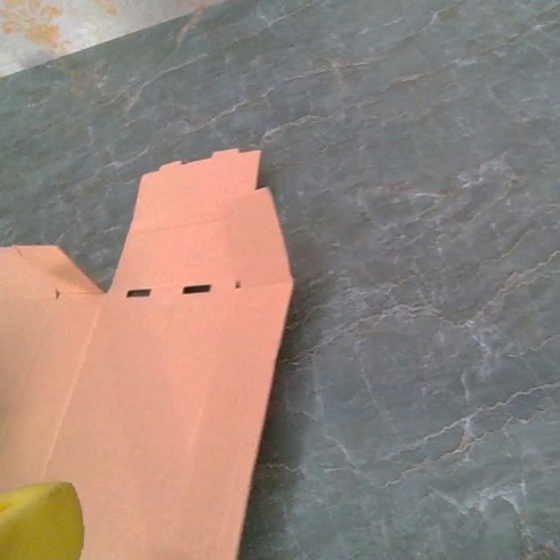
Query: How far apart are the fingertips and the cardboard at 125,393, in inches? Number only.
Result: 8.3
